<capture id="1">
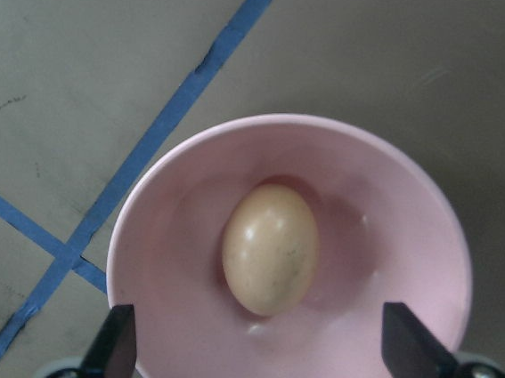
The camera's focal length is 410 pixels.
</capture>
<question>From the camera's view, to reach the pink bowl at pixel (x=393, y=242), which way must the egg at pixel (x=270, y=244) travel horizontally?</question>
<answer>right</answer>
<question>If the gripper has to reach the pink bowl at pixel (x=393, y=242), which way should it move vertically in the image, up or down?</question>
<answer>up</answer>
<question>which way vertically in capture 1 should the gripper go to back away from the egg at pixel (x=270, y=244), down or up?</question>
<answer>down</answer>
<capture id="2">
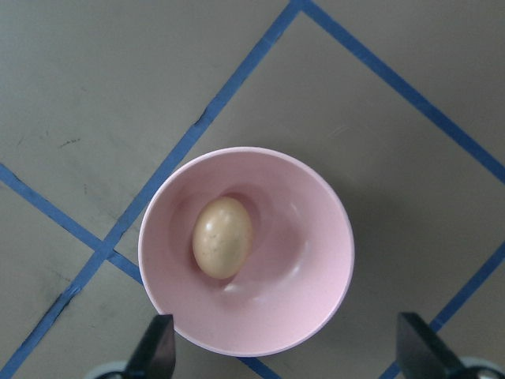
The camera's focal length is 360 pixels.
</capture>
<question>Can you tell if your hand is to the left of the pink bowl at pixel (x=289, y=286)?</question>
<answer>yes</answer>
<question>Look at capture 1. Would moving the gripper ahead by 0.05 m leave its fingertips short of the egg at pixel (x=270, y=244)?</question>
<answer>no</answer>
